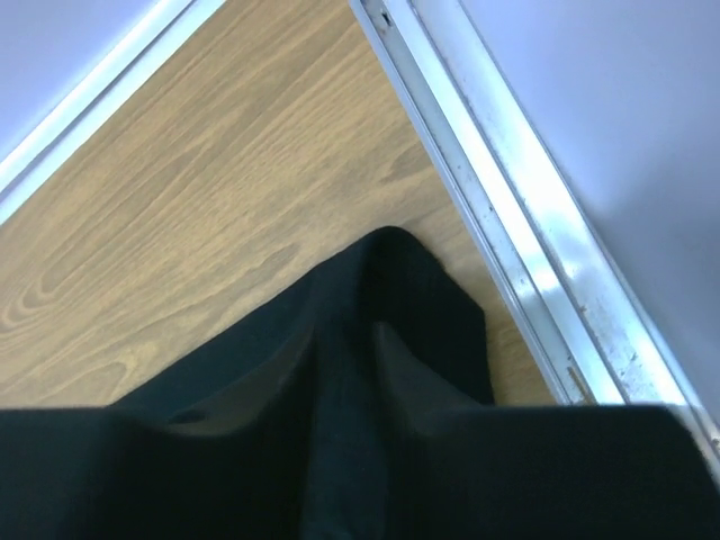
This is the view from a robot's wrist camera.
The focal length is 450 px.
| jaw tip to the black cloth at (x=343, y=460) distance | 55 millimetres |
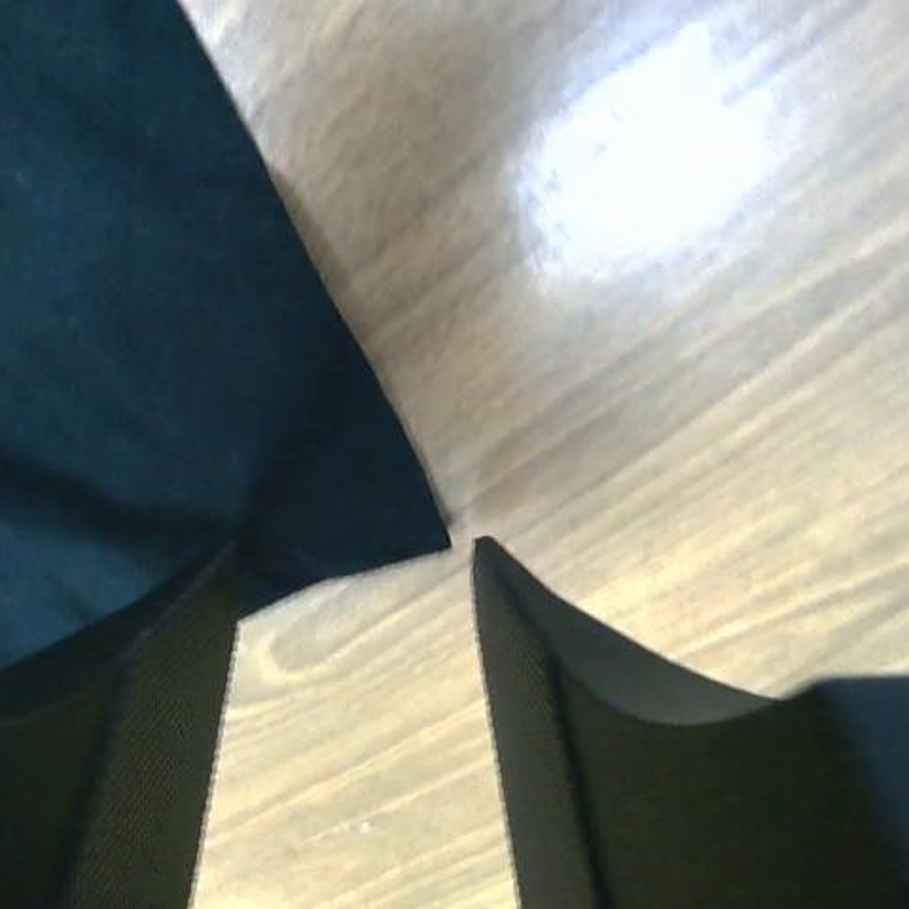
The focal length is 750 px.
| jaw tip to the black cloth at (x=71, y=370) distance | 63 millimetres |
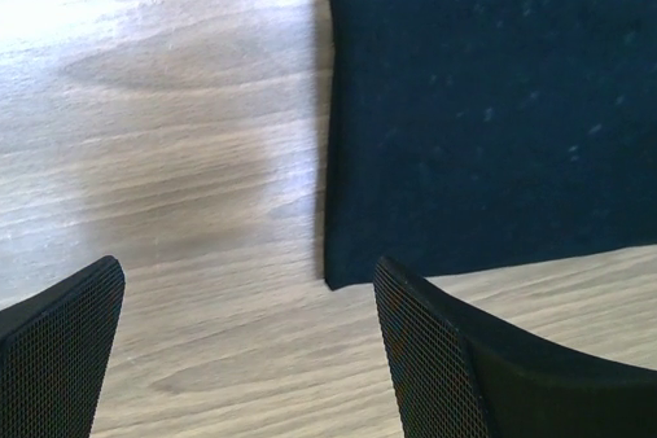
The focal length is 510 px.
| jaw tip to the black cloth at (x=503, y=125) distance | 135 millimetres |
